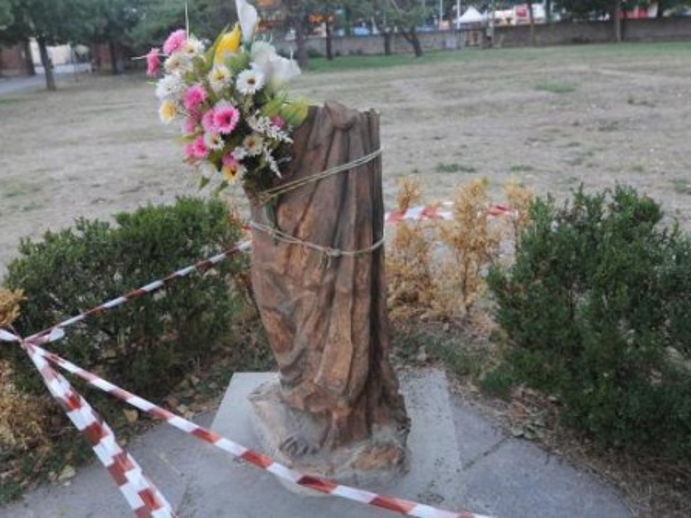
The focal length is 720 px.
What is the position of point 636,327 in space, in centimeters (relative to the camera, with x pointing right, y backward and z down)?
(118, -291, 28)

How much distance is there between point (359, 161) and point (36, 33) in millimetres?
31692

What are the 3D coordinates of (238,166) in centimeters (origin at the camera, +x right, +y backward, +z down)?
(-35, -238, -31)

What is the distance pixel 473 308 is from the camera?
15.8 feet

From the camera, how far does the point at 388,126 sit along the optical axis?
560 inches

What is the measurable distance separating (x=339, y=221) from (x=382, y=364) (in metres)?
0.62

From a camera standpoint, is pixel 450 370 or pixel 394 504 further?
pixel 450 370

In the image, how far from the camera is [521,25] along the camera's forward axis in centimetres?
5109

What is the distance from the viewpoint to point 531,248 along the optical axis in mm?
3212

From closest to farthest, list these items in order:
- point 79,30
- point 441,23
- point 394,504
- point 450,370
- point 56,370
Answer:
point 394,504 → point 56,370 → point 450,370 → point 79,30 → point 441,23

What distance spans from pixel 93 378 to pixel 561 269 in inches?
81.8

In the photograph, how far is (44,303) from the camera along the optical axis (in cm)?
354

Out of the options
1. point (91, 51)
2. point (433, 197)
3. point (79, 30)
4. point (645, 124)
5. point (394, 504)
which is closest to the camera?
point (394, 504)

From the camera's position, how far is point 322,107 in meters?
2.49

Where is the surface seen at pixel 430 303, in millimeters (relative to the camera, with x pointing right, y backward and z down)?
(559, -4708, 295)

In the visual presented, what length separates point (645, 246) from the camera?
2.96m

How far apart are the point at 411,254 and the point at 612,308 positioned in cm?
188

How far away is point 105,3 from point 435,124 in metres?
30.0

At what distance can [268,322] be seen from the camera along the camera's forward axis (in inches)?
108

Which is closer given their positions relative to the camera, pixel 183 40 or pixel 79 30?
pixel 183 40

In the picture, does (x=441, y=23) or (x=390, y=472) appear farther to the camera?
(x=441, y=23)

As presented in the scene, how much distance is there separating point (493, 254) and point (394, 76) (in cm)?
2392

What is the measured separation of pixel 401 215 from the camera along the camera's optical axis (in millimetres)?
4721
